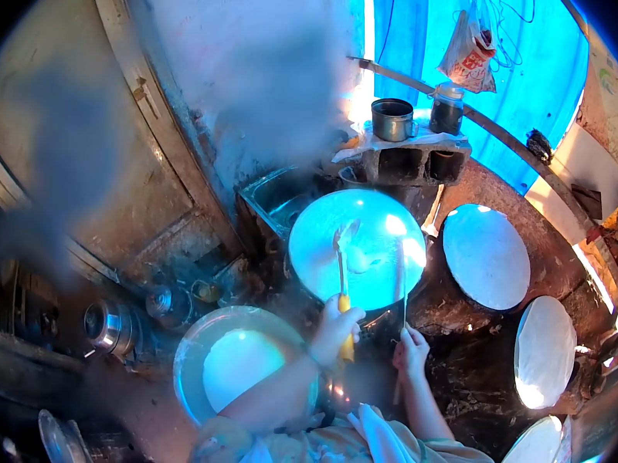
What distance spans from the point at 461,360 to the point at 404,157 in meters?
0.844

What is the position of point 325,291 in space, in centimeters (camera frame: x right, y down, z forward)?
(4.2, 14.5, 56.5)

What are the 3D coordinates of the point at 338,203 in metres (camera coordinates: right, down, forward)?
(0.084, -0.080, 0.685)

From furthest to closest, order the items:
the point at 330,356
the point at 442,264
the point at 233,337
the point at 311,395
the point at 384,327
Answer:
the point at 384,327 → the point at 233,337 → the point at 442,264 → the point at 311,395 → the point at 330,356

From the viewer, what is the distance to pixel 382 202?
0.687m

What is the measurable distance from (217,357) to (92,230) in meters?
0.749

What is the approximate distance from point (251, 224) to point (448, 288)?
1.006 metres

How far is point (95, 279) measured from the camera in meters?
0.830

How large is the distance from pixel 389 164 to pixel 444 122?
256 mm

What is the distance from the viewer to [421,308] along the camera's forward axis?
2.698ft

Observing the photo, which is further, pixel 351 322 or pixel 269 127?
pixel 269 127

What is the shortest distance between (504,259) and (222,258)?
4.724ft

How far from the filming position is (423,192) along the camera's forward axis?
83.4cm

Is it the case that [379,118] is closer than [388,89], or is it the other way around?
[379,118]

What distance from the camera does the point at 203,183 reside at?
0.978 meters

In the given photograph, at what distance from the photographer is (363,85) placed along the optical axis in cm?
103.7

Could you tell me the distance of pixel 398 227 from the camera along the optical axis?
634mm

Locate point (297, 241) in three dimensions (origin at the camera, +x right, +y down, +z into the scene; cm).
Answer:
(-3.2, 2.7, 64.6)

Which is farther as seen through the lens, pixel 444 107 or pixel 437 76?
pixel 437 76

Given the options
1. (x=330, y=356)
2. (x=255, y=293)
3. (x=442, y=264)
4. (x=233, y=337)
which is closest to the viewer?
(x=330, y=356)

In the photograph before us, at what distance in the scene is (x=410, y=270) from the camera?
21.11 inches

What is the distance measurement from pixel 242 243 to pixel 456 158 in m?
1.150

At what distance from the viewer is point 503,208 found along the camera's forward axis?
2.442 feet
